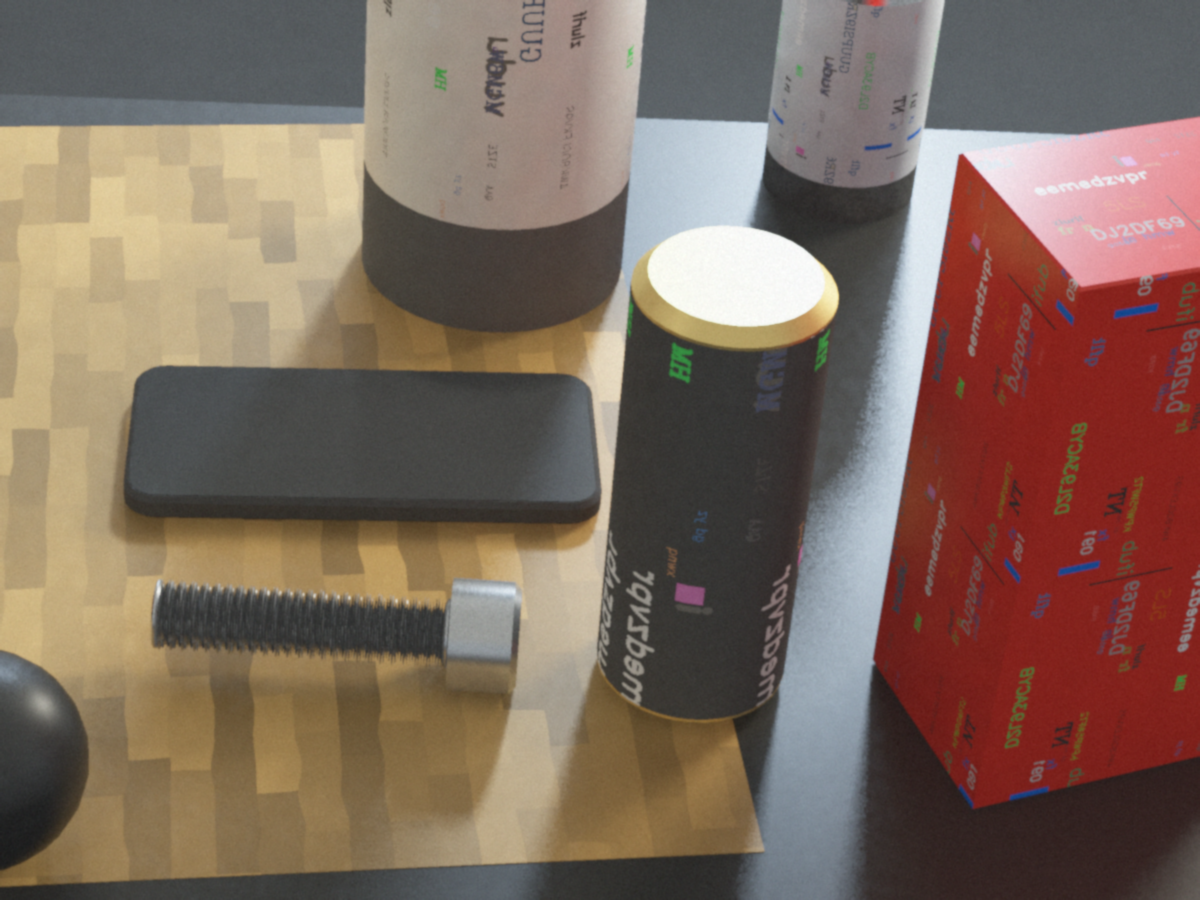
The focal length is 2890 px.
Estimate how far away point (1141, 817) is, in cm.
78.1
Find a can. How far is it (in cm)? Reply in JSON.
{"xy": [713, 470], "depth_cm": 73.9}
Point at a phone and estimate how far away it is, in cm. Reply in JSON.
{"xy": [362, 445], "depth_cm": 87.4}
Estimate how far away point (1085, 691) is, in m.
0.765
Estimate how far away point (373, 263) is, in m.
0.951
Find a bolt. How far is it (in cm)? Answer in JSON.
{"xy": [329, 626], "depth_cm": 78.9}
